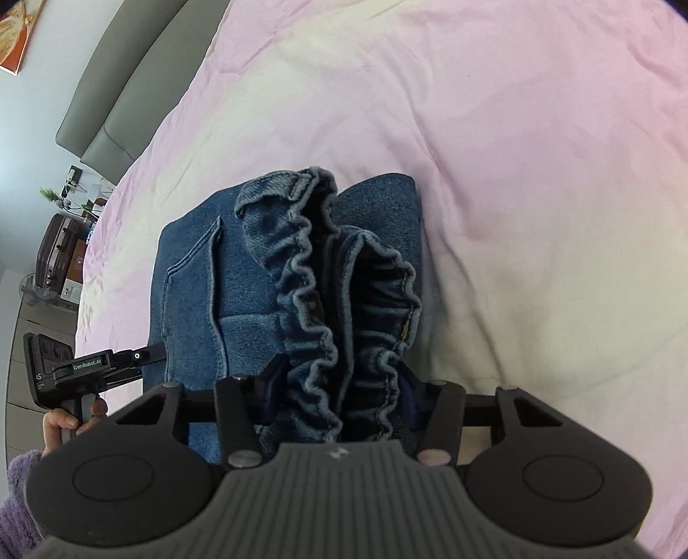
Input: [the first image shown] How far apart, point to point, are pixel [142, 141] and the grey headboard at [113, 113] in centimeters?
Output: 18.7
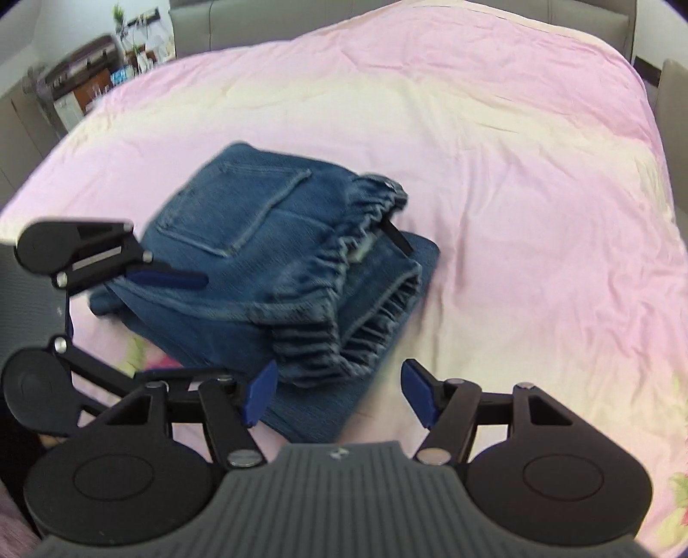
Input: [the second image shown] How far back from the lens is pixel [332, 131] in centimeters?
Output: 40.2
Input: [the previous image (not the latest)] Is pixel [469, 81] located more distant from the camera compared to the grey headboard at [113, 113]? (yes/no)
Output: No.
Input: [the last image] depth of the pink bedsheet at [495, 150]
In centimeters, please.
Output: 35.2
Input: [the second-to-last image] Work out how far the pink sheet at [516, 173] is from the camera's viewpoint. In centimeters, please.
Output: 13.6
